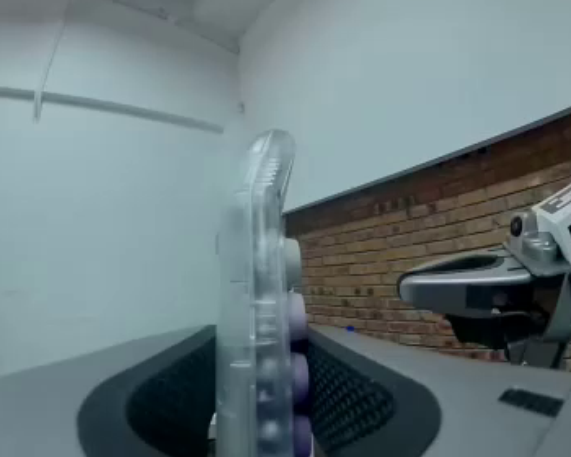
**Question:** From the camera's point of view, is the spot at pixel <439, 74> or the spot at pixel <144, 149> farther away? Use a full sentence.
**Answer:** Looking at the spot at pixel <144, 149> and the spot at pixel <439, 74>, the one further back is the spot at pixel <144, 149>.

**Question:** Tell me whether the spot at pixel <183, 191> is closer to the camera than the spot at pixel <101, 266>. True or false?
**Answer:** False

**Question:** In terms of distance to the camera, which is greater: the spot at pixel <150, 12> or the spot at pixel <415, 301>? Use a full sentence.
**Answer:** Between the spot at pixel <415, 301> and the spot at pixel <150, 12>, the one that lies farther from the camera is the spot at pixel <150, 12>.

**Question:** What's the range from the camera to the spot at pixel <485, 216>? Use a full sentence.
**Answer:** The image puts the spot at pixel <485, 216> at a depth of 1.02 m.

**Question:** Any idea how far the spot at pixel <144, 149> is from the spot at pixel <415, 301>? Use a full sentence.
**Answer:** Between the spot at pixel <144, 149> and the spot at pixel <415, 301>, the distance is 1.84 m.

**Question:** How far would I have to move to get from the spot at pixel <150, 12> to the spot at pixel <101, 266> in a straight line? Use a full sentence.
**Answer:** The spot at pixel <150, 12> and the spot at pixel <101, 266> sit about 2.28 m from each other.

